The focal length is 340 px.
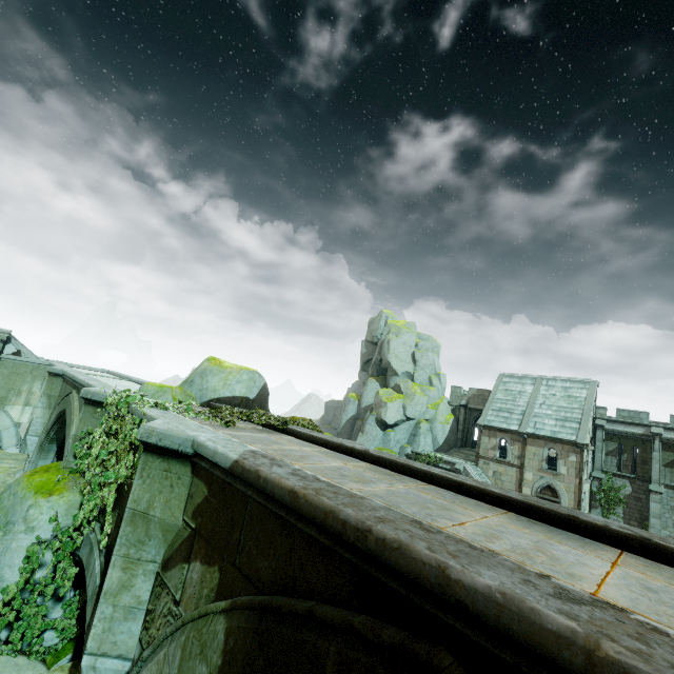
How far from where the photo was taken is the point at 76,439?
8.52 m

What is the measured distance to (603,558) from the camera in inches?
143

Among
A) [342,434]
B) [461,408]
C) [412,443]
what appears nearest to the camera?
[412,443]

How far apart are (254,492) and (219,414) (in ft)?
16.0

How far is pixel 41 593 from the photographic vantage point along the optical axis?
6699 mm

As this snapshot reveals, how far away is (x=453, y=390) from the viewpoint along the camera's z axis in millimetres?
41250

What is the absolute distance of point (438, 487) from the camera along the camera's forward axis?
581 centimetres

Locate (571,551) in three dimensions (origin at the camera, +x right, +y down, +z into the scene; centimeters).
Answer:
(256, 234, 368)

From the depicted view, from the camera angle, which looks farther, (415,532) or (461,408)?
(461,408)

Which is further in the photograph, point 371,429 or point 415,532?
point 371,429

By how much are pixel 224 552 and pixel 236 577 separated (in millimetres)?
345

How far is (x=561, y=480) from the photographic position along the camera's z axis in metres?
27.8

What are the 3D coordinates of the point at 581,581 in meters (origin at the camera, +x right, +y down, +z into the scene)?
(2.09, 2.09, 2.88)

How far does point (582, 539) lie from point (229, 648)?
4277 millimetres

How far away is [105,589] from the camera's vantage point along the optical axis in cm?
473

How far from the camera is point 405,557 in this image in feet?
7.47

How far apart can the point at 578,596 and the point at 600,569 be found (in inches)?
72.4

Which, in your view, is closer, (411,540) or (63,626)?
(411,540)

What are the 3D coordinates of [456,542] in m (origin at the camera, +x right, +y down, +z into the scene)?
(0.90, 1.55, 2.54)

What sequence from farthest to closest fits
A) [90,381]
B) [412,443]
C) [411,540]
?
[412,443] → [90,381] → [411,540]

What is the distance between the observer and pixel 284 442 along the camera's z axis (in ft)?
24.6

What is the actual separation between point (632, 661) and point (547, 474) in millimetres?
33346

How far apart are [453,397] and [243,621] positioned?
41.0 metres
